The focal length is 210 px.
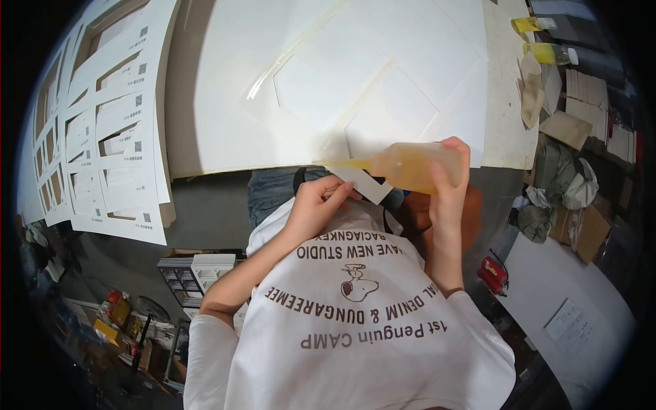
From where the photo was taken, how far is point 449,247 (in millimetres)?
285

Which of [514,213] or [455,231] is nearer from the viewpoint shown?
[455,231]

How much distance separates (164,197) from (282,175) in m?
0.219

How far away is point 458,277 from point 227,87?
47.1 cm

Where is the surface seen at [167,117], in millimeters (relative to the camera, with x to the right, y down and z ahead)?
(-245, -127, 209)

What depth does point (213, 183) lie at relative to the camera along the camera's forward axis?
951 mm

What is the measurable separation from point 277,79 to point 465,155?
26.1 centimetres

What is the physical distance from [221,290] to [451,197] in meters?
0.369

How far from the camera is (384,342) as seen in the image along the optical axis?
17.2cm

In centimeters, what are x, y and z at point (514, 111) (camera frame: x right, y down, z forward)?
(40.1, -21.3, 30.8)

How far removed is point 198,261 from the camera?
0.954 m

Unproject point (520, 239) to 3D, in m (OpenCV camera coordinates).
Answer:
(1.897, 0.356, 1.511)

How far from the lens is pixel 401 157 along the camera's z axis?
229mm

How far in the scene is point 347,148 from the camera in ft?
0.919

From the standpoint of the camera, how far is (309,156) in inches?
10.90

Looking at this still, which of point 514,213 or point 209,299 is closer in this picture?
point 209,299

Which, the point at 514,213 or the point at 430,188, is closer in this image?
the point at 430,188

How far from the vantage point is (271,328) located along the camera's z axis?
17.5cm

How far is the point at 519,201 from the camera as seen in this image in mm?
1548

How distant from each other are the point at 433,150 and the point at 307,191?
170 mm

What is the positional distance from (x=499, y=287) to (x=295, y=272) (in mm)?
2484
